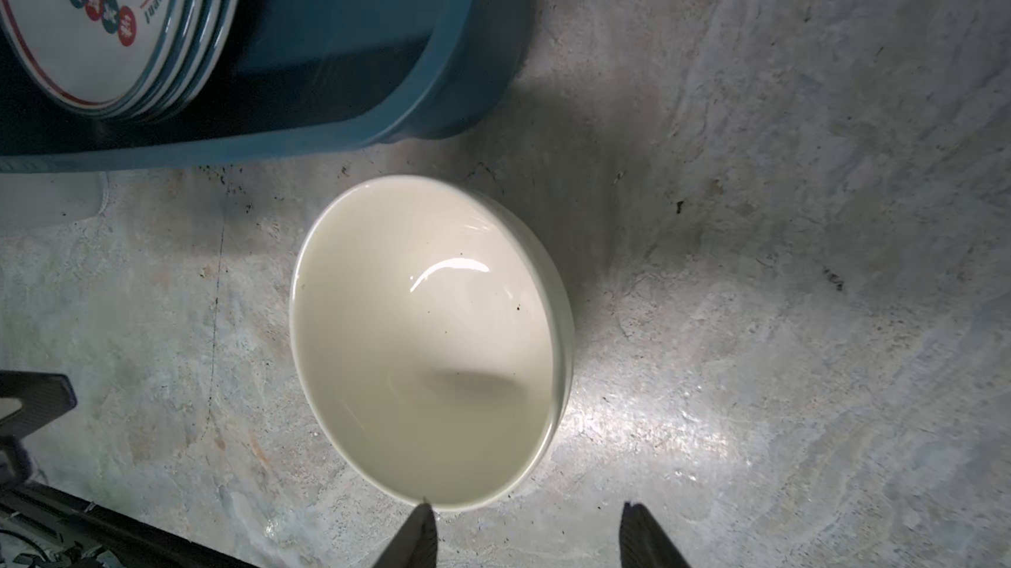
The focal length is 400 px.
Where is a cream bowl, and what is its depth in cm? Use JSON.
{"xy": [429, 343], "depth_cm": 21.0}
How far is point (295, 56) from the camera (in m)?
0.21
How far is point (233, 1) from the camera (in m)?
0.18
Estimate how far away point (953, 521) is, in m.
0.14
